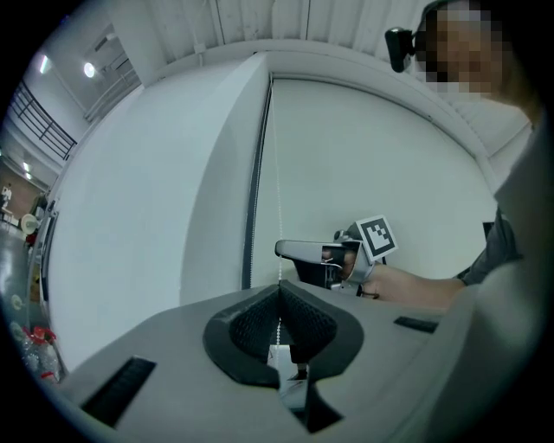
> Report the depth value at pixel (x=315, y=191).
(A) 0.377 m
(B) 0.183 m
A
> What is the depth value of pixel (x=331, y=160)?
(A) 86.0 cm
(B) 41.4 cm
B
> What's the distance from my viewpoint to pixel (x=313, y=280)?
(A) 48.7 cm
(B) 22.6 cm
B
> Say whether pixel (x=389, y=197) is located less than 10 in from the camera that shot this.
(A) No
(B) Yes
A
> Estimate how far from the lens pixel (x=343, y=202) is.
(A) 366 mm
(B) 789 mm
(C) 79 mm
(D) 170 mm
A
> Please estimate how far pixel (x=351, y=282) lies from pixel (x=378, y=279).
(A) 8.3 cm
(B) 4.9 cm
B
